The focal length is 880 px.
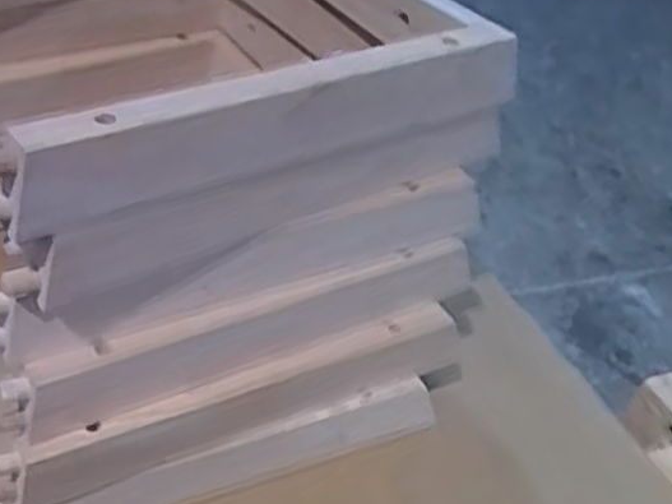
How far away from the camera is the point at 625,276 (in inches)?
83.47

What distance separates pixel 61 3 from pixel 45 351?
300 mm

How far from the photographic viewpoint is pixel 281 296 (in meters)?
0.481

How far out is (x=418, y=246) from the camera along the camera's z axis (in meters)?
0.528

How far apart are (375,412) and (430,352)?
52mm

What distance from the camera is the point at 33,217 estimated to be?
1.103ft

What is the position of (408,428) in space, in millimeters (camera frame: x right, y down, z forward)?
(46, 114, 590)

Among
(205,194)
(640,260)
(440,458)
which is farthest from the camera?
(640,260)

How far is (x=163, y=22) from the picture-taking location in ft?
2.186

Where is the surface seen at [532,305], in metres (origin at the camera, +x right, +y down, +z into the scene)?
(0.402, 0.109, 1.903)

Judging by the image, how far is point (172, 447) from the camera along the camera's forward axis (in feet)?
1.568

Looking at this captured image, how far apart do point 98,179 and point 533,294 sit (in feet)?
5.508

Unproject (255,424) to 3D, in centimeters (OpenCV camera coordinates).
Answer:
(-4.6, 9.8, 50.5)

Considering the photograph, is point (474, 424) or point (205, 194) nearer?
point (205, 194)

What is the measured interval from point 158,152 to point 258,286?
0.135 metres

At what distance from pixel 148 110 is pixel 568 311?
1.727 metres

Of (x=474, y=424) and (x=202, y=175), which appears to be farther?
(x=474, y=424)

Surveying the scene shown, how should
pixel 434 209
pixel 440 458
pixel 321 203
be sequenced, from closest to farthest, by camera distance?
pixel 321 203, pixel 434 209, pixel 440 458

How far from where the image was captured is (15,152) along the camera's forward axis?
0.319 meters

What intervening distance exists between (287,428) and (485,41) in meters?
0.245

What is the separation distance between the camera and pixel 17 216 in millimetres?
331

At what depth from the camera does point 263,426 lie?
51.1 centimetres

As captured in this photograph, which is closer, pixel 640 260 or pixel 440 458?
pixel 440 458
